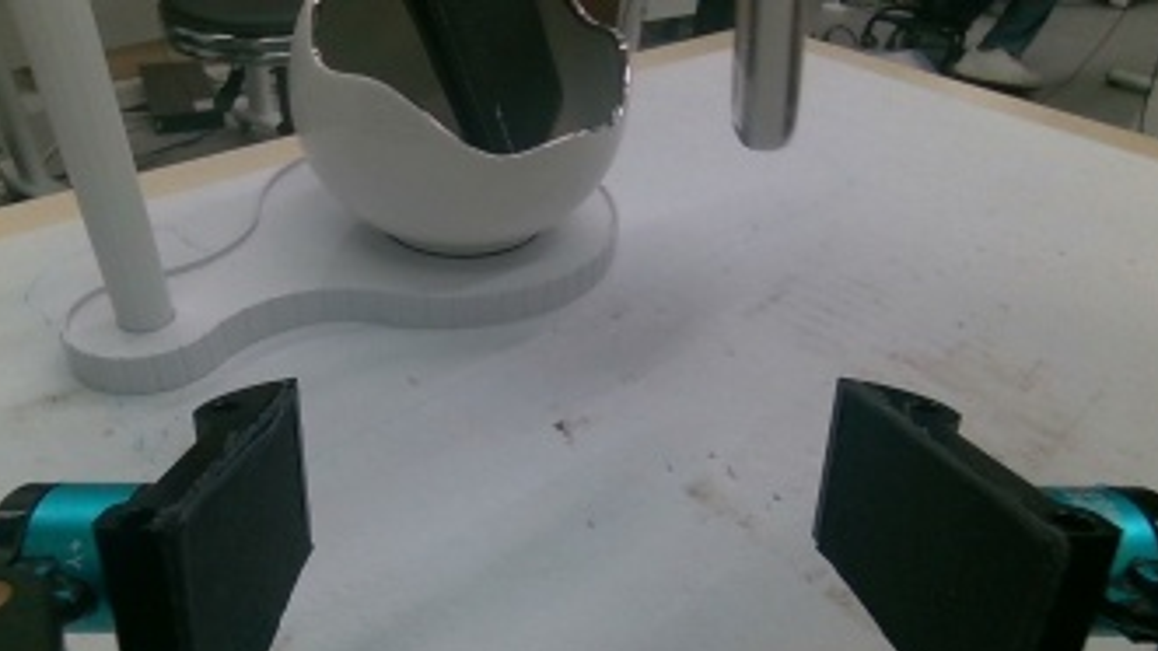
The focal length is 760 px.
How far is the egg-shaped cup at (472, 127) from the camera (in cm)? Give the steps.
Real size ≈ 12.4 cm
Edges: (295, 127), (620, 127)
Apparent size = 620 - 295 = 325 px
Distance from the camera = focal length · real size / apparent size = 760 · 12.4 / 325 = 29.0 cm
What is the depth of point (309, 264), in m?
0.312
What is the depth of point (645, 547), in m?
0.227
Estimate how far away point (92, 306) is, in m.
0.283
